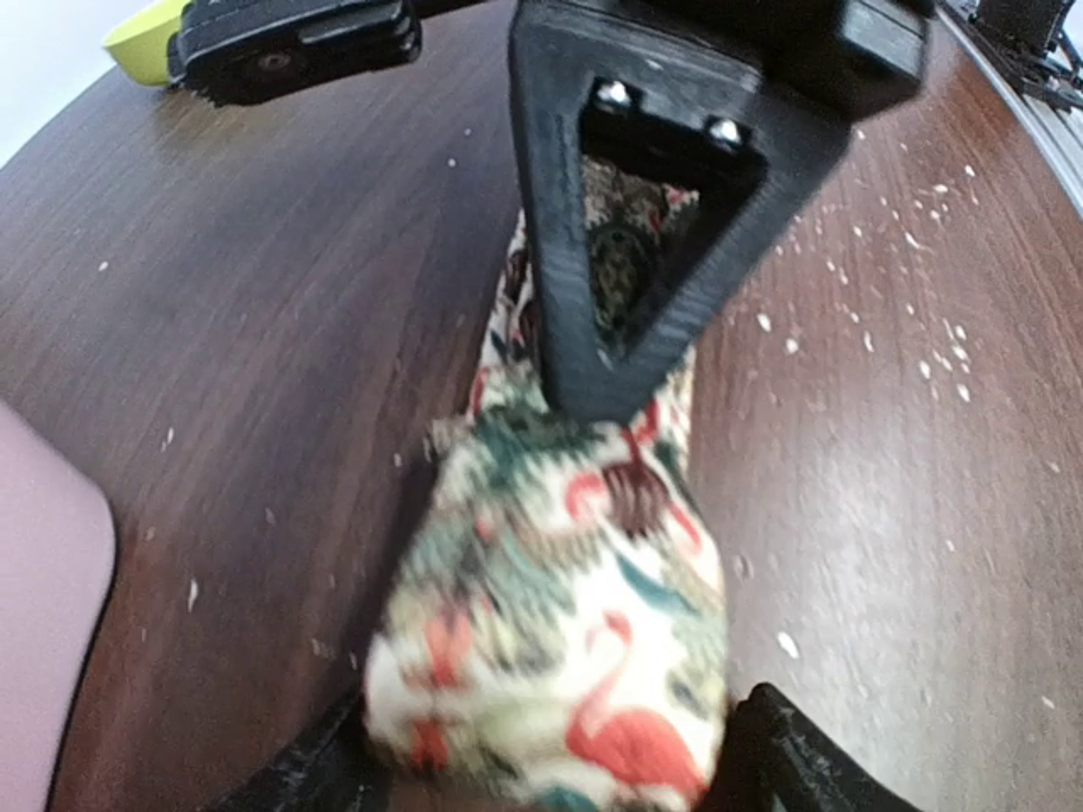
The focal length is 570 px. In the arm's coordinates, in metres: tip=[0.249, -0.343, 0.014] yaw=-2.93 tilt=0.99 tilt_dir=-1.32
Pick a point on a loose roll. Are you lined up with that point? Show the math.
Loose roll: at (559, 643)
Going straight down, the gripper lands at: (561, 718)
Error right in the image ≈ 0.002 m
Error up in the image ≈ 0.008 m
Image right, in the arm's axes = (cos(yaw), sin(yaw)) = (cos(-2.93), sin(-2.93)) = (-0.978, -0.210)
Image up, in the arm's axes = (-sin(yaw), cos(yaw)) = (0.210, -0.978)
Move = error right * image right + error up * image up = 0.002 * (-0.978, -0.210) + 0.008 * (0.210, -0.978) = (0.000, -0.008) m
New position = tip + move = (0.249, -0.343) + (0.000, -0.008) = (0.249, -0.351) m
Distance to move = sqrt(0.000^2 + (-0.008)^2) = 0.008 m
Lined up (within 0.02 m)? 0.008 < 0.02, so yes
